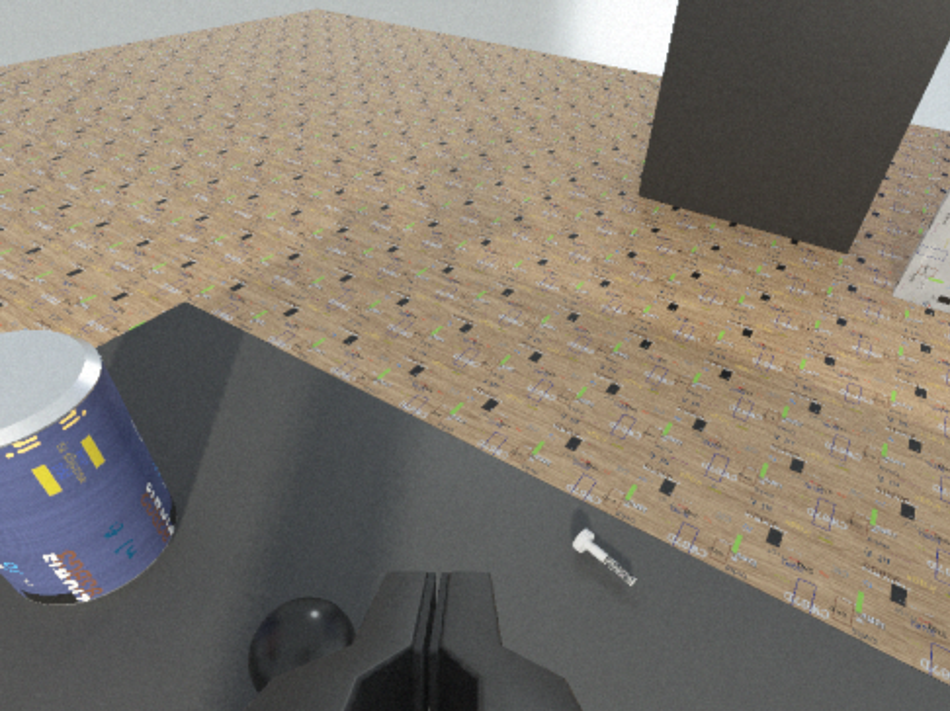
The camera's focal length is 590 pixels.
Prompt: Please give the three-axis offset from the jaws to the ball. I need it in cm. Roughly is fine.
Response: left 6 / down 6 / forward 9

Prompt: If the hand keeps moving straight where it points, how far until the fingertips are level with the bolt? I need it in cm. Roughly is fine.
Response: 16

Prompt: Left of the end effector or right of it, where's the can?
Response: left

